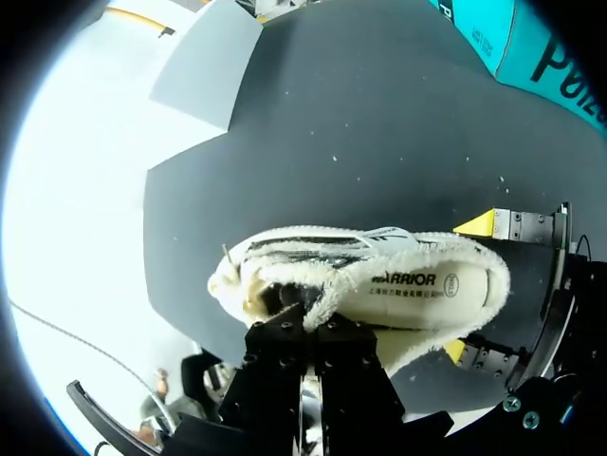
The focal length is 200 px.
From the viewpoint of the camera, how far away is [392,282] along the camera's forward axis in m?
0.137

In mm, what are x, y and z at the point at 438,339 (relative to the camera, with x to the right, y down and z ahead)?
(87, 71, 100)

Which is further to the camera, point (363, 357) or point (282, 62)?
point (282, 62)

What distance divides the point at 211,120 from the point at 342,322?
0.948 ft

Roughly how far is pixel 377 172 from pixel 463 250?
0.102 m

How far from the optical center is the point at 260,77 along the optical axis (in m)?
0.232

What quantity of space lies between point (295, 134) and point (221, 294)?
0.180 meters

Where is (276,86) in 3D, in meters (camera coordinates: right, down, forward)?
(-0.045, -0.201, 0.219)

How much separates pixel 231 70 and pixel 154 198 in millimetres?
349

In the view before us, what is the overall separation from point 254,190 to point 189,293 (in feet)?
0.756

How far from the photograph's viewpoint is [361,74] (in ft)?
0.554

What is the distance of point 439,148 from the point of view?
142 millimetres

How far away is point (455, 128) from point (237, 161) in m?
0.259

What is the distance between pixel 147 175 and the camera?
1.372ft

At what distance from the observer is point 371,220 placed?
173mm

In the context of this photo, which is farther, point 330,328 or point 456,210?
point 456,210

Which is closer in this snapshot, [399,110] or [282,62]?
[399,110]

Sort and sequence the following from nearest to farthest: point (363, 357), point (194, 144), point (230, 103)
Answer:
point (363, 357) → point (230, 103) → point (194, 144)

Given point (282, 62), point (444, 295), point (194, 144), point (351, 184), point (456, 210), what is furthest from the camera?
point (194, 144)

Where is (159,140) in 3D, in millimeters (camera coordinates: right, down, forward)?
(-259, -162, 248)

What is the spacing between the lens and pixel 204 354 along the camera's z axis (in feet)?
3.407

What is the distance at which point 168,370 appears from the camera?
1041mm

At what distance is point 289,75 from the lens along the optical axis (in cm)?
20.9
